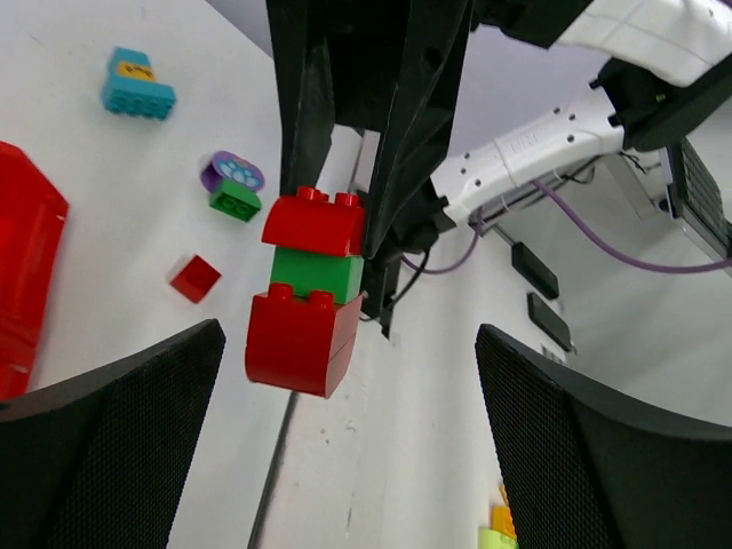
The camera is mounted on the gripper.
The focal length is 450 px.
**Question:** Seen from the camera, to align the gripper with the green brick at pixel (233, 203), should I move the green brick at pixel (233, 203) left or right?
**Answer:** right

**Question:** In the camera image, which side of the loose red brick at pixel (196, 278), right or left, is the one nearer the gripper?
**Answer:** right

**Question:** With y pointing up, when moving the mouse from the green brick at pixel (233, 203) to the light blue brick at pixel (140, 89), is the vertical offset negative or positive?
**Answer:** positive

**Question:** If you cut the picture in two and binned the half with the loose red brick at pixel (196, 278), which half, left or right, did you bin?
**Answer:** left

